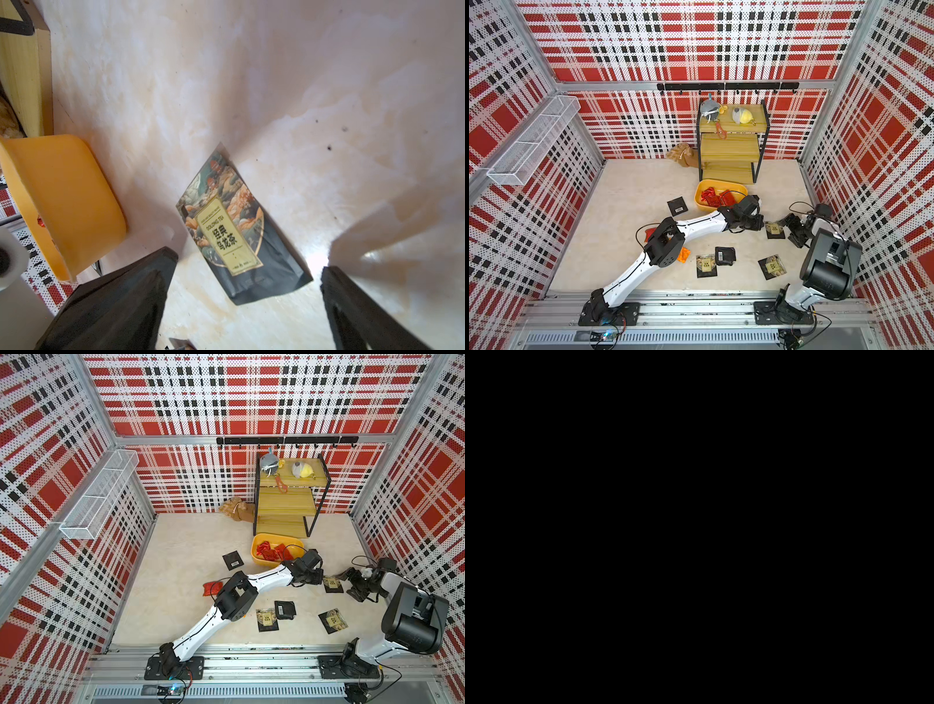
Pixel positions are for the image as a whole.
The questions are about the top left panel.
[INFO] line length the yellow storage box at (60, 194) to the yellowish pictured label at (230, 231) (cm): 17
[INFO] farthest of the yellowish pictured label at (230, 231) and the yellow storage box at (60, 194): yellow storage box
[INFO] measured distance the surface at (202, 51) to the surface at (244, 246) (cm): 11
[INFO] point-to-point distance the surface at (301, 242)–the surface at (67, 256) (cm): 21
